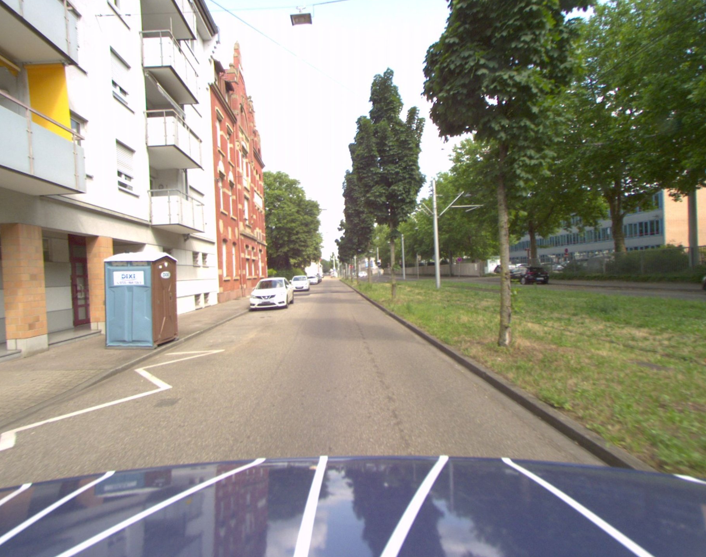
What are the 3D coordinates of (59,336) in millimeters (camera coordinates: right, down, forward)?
(-8261, 1628, 9305)

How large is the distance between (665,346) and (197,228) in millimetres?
14336

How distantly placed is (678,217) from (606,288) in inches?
1374

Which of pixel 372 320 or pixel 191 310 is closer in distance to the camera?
pixel 372 320

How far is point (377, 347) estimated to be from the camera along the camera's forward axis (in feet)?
26.0

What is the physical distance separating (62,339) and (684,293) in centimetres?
2495

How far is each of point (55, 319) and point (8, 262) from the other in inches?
127

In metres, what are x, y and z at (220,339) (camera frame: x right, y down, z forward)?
(-3.76, 1.72, 9.72)

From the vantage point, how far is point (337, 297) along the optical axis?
23749mm

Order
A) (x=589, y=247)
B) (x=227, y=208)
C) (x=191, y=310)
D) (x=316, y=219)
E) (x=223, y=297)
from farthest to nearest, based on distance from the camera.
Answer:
(x=589, y=247) > (x=316, y=219) > (x=227, y=208) > (x=223, y=297) > (x=191, y=310)

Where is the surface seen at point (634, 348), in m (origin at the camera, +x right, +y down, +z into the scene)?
(5.01, 1.26, 6.84)

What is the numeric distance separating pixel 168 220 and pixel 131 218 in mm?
1300

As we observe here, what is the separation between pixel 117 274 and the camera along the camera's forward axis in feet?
26.4

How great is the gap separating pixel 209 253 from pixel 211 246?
587 millimetres

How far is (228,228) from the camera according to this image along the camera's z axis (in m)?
22.0

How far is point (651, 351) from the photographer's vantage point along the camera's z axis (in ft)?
21.5

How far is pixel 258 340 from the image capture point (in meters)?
9.33

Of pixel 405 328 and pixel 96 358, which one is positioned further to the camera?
pixel 405 328

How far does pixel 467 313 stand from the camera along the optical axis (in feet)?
40.0

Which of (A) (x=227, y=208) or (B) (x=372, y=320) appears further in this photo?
(A) (x=227, y=208)

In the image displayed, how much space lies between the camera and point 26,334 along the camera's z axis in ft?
22.7

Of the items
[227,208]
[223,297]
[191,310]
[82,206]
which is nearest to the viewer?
[82,206]

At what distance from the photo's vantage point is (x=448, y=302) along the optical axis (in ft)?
51.8
